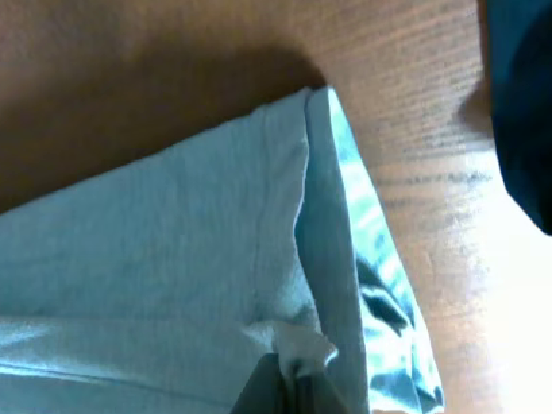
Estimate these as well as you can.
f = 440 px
For pixel (x=4, y=352) and pixel (x=45, y=39), which is farther from the camera?
Answer:
pixel (x=4, y=352)
From where this photo was taken, how far away is pixel (x=209, y=393)?
Answer:
18.9 centimetres
Tell me if pixel (x=212, y=219) is nearer to the camera than 10 centimetres. Return a boolean.
Answer:
false
Is pixel (x=540, y=139) farther from the camera than pixel (x=539, y=372), or is it the other way around?
Answer:
pixel (x=539, y=372)
Could you estimate how far pixel (x=61, y=363) is from the camera?
Answer:
21.2 centimetres
What is the distance between pixel (x=4, y=352) and pixel (x=540, y=139), measured point to point?
Answer:
25.5 centimetres
